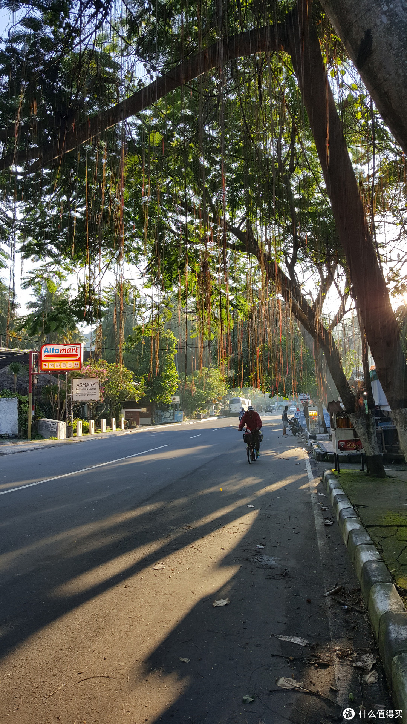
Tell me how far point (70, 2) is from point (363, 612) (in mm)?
5496

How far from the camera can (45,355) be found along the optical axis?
1025 inches

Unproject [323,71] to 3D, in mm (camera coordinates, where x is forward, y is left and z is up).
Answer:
(3812, -1030, 2496)

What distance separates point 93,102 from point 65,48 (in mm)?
514

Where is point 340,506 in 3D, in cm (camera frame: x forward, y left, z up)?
(623, -193, -203)

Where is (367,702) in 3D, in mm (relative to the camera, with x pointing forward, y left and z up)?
(2346, -867, -1803)

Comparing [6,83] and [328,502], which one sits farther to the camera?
[328,502]

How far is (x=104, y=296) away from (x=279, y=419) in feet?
169

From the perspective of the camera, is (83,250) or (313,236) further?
(313,236)

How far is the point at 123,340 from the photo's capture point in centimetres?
414

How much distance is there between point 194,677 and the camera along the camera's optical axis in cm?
257

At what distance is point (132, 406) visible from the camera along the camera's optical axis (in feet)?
162

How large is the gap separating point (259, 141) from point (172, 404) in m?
47.9

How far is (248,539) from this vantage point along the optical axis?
533 cm

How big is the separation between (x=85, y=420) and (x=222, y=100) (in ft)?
115

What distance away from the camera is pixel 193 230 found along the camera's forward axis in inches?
252

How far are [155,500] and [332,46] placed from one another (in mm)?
6612

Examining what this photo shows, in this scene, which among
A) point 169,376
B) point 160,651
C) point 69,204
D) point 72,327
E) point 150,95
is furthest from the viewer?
point 169,376

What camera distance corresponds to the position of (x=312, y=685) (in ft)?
8.21

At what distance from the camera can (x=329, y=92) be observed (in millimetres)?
3885

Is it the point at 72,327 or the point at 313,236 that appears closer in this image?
the point at 72,327

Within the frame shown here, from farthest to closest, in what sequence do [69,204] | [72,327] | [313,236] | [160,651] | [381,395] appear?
[381,395]
[313,236]
[72,327]
[69,204]
[160,651]

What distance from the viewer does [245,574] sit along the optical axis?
13.8 feet
